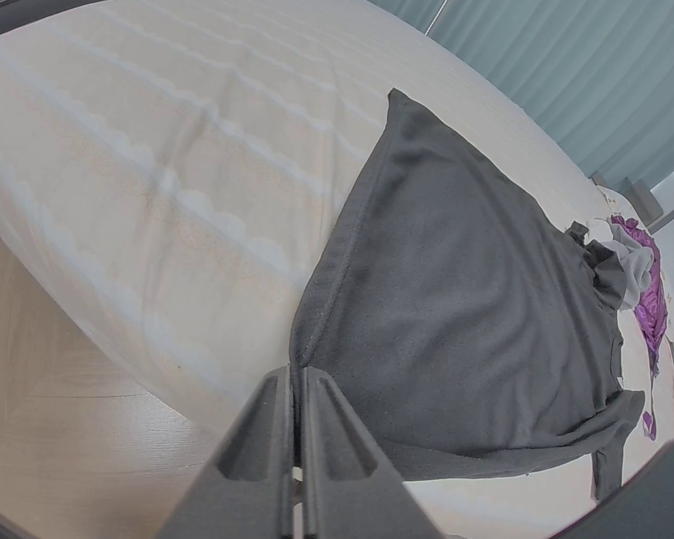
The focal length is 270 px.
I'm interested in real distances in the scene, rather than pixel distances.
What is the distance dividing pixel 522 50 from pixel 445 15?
0.445 meters

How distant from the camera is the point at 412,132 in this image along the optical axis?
12.02 inches

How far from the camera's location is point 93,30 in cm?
16.8

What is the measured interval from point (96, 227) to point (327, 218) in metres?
0.154

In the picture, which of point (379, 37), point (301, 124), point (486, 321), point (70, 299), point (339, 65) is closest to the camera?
point (70, 299)

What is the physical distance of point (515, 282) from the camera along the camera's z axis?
25.4cm

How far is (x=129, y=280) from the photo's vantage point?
4.89 inches

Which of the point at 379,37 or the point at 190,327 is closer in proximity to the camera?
the point at 190,327

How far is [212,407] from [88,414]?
460 millimetres

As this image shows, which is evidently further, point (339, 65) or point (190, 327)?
point (339, 65)

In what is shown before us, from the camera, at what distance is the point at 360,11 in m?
0.700

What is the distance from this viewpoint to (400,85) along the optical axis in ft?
1.325

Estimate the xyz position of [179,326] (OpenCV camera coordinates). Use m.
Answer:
(-0.081, 0.032, 0.129)

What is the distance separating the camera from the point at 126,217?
131 mm

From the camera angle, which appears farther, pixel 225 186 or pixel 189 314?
pixel 225 186

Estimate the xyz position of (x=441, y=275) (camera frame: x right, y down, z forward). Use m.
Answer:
(0.080, 0.006, 0.206)

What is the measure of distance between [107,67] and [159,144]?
0.133 meters

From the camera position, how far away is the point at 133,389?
40.3cm

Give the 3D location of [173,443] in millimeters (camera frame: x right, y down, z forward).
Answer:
(-280, 324, 401)

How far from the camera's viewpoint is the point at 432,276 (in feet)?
0.662

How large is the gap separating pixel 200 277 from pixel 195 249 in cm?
1.8

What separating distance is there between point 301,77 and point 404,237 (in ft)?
0.764

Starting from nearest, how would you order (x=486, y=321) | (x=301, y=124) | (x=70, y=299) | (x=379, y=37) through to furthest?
(x=70, y=299) < (x=486, y=321) < (x=301, y=124) < (x=379, y=37)
